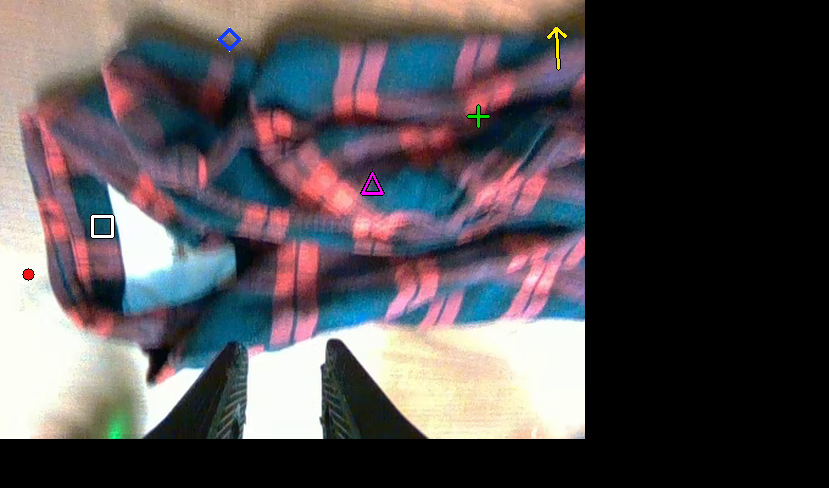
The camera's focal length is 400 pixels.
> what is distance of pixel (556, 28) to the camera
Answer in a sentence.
The distance from the camera to pixel (556, 28) is 10.0 inches.
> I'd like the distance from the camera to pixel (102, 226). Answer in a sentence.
Seen from the camera, pixel (102, 226) lies at a depth of 9.6 inches.
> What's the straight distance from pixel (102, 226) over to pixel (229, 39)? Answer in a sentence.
Measured point to point, pixel (102, 226) and pixel (229, 39) are 5.4 inches apart.
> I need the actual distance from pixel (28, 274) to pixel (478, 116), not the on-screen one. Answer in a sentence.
Between pixel (28, 274) and pixel (478, 116), the distance is 11.9 inches.
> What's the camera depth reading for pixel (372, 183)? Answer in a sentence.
From where the picture was taken, pixel (372, 183) is about 9.1 inches away.
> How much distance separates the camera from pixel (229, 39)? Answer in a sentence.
Judging by eye, pixel (229, 39) is 8.7 inches from the camera.
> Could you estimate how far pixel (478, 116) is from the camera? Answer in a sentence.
The image puts pixel (478, 116) at a depth of 9.7 inches.
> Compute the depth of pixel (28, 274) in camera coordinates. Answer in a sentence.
The estimated depth of pixel (28, 274) from the camera is 9.8 inches.
